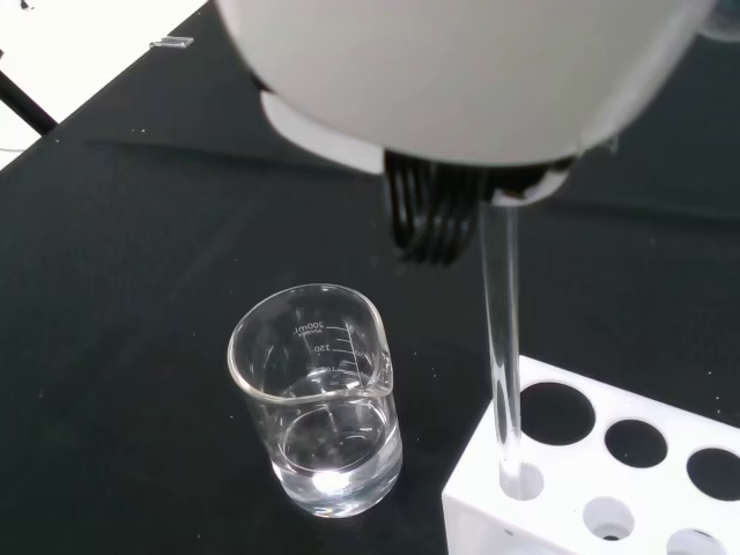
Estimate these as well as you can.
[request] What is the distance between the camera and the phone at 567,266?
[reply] I can't tell, because I don't see any phone.
[request] Could you estimate how far the rack at 602,486 is from the camera?
[reply] 24 cm.
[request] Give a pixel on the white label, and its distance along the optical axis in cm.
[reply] This photo doesn't show any white label.
[request] Find the distance between the spot at 65,66 and the camera.
[reply] 240 cm.
